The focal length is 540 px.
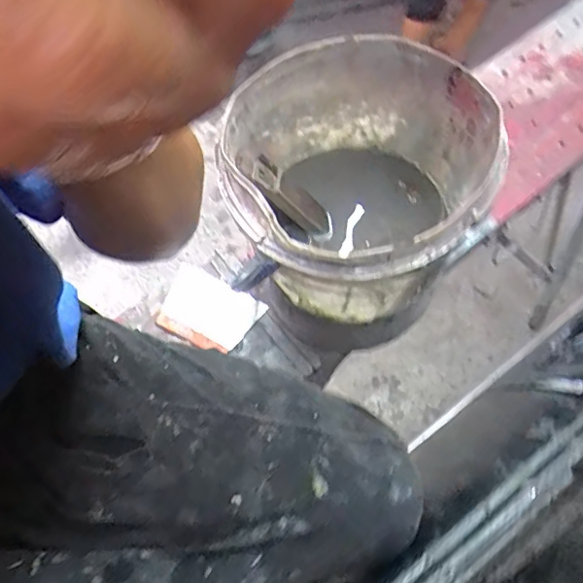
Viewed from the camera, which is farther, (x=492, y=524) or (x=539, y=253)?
(x=539, y=253)

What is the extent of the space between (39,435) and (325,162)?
0.558 metres

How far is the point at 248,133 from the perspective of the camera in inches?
24.94

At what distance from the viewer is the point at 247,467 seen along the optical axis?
42.9cm

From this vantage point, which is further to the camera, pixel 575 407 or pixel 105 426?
pixel 575 407

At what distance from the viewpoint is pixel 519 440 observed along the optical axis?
20.69 inches

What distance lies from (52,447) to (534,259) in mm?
1407

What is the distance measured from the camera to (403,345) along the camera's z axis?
167.0 centimetres

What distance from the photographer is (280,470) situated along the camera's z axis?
1.422 ft

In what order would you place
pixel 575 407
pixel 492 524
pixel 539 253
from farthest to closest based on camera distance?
pixel 539 253 > pixel 575 407 > pixel 492 524

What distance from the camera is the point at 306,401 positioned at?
0.480 m

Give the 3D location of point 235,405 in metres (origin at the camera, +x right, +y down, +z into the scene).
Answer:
(-0.046, 0.094, 0.448)

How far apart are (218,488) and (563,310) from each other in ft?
4.778

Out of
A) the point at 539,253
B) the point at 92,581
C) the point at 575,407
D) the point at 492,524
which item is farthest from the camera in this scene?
the point at 539,253

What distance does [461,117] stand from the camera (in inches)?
23.16

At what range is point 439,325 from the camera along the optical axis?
1.684m

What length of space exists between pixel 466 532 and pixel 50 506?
34.9cm

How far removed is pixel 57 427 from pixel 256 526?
17.5 centimetres

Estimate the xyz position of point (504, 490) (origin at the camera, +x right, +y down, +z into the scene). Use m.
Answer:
(0.191, 0.178, 0.485)

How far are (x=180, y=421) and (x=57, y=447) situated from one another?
0.315 ft

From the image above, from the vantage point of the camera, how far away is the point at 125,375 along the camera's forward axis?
0.454 meters

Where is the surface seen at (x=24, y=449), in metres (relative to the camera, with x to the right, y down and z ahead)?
(-0.211, 0.125, 0.429)

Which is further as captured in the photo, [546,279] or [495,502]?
[546,279]
